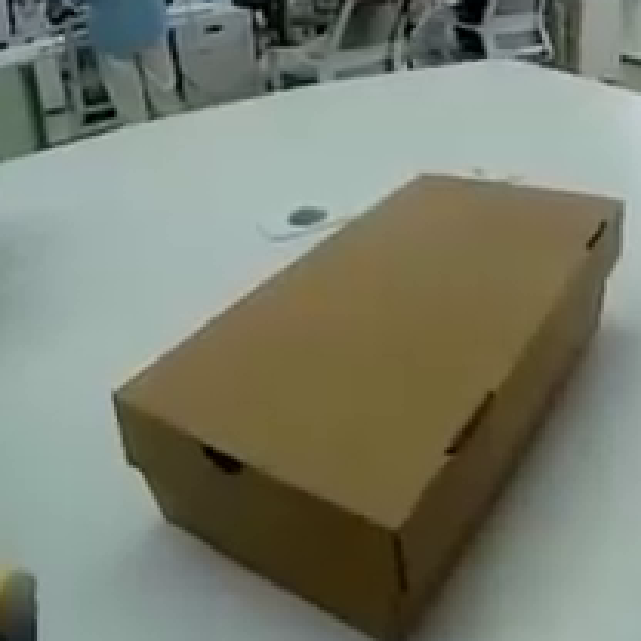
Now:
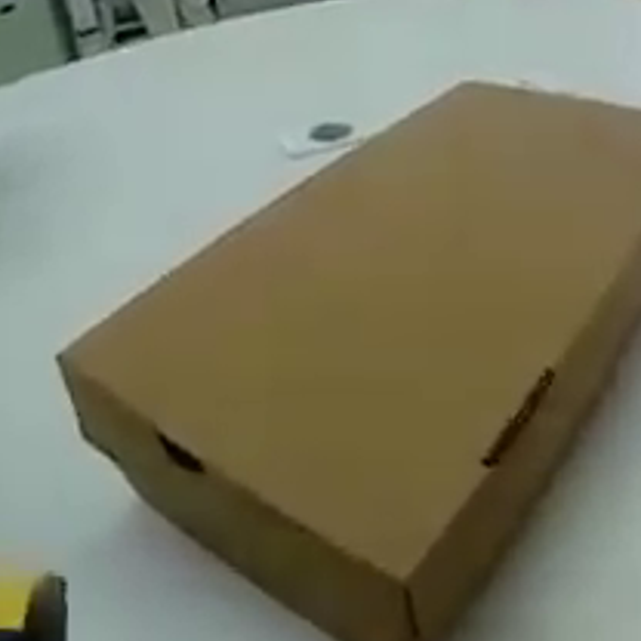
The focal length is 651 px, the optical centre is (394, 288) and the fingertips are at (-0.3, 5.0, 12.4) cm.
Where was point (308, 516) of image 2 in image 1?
[318, 489]
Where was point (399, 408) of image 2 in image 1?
[383, 419]
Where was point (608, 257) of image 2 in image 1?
[537, 307]
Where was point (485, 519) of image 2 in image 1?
[453, 496]
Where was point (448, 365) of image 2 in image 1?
[418, 389]
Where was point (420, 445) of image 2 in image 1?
[395, 441]
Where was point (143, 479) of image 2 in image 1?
[169, 496]
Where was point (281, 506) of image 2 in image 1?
[300, 485]
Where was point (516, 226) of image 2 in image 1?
[468, 291]
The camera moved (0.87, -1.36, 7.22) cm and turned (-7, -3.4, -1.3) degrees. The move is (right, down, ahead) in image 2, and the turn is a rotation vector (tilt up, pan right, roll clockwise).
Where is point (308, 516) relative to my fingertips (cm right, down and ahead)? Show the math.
In image 1: (318, 489)
Lens distortion: small
Without the rotation = (318, 489) rotated by (7, 3.4, 1.3) degrees = (355, 403)
Parallax in y = 403 − 516 = -113 px
Pixels from centre = 403 − 288 = 115 px
Depth = (focal length × move down − pixels from centre × move ahead) / parallax = (651 × (-1.36) − 115 × 7.22) / (-113) = (-885.36 − 830.3) / (-113) = -1715.66 / (-113) = 15.2 cm
Right of the camera ≈ -2.1 cm
Down from the camera ≈ 5.6 cm
From the fingertips = (right, down, depth) − fingertips = (-2.1, 5.6, 15.2) − (-0.3, 5.0, 12.4) = (-1.8, 0.6, 2.8) cm
Would closing now pinch that exact spot? no
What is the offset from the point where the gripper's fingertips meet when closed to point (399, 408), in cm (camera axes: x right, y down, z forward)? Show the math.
In image 1: (383, 419)
Lens distortion: small
Without the rotation = (383, 419) rotated by (7, 3.4, 1.3) degrees = (420, 338)
Parallax in y = 338 − 408 = -70 px
Pixels from centre = 338 − 288 = 50 px
Depth = (focal length × move down − pixels from centre × move ahead) / parallax = (651 × (-1.36) − 50 × 7.22) / (-70) = (-885.36 − 361) / (-70) = -1246.36 / (-70) = 17.8 cm
Right of the camera = (x − centre x) × depth / focal length = (399 − 394) × 17.8 / 651 = 0.1 cm
Down from the camera = (y − centre y) × depth / focal length = (408 − 288) × 17.8 / 651 = 3.3 cm
From the fingertips = (right, down, depth) − fingertips = (0.1, 3.3, 17.8) − (-0.3, 5.0, 12.4) = (0.4, -1.7, 5.4) cm
Would closing now pinch that exact spot? no
